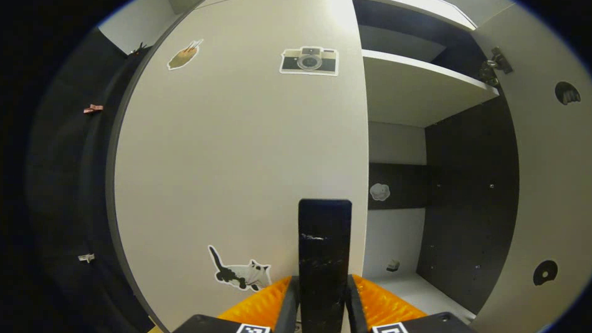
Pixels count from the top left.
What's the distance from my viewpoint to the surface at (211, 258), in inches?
6 inches
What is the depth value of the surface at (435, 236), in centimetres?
35 centimetres
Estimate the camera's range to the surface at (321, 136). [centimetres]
15 centimetres
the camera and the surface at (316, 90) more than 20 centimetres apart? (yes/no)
No
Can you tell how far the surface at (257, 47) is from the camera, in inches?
6 inches
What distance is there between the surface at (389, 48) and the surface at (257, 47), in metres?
0.35 metres
